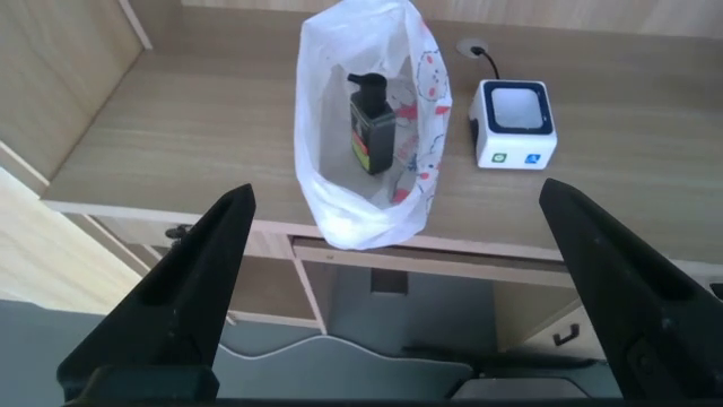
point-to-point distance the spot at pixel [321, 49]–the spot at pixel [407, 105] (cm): 15.5
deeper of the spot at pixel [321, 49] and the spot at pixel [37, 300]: spot at pixel [37, 300]
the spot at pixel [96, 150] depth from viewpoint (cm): 54.4
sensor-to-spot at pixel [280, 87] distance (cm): 62.1
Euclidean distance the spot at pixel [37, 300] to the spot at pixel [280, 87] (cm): 99.2
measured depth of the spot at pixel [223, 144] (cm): 55.2
